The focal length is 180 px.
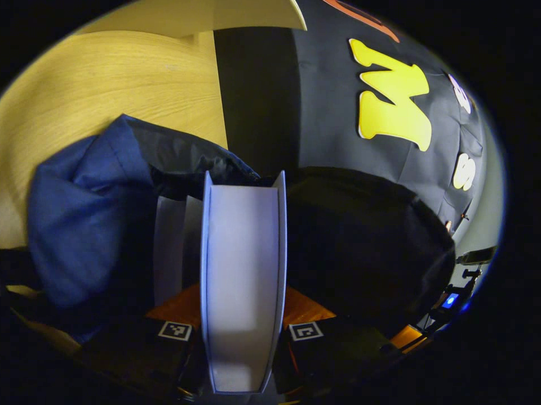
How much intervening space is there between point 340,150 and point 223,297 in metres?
0.448

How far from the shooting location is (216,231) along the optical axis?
85 mm

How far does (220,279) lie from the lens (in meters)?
0.078

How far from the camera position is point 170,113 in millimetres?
188

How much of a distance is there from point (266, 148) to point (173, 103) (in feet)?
0.892

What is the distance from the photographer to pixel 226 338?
0.066 metres

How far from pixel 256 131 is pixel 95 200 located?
0.390 meters

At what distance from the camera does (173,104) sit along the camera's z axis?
190 mm

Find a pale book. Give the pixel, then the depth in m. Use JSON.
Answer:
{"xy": [242, 247], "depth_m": 0.085}

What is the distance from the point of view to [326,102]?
33.5cm

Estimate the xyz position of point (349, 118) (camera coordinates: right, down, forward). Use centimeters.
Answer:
(20.0, -22.9, 36.3)

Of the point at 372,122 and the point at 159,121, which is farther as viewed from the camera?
the point at 372,122

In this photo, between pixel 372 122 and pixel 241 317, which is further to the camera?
pixel 372 122

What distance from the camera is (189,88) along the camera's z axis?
215 mm

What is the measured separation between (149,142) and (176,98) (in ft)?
0.496

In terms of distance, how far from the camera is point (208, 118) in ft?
1.017

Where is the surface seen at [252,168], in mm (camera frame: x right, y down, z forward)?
(-46, -105, 475)

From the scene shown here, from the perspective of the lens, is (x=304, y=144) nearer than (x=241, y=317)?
No
